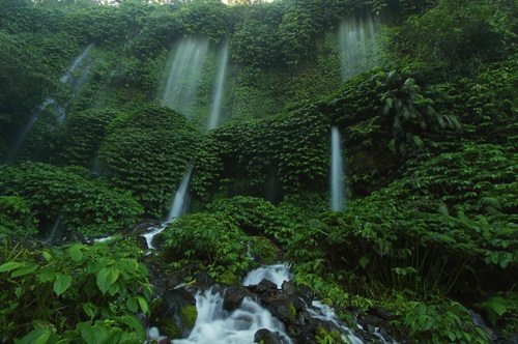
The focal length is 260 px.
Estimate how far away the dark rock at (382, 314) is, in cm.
356.2
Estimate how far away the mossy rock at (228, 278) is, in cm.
440.6
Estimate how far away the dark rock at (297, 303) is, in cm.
360.4
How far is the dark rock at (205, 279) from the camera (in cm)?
430.5
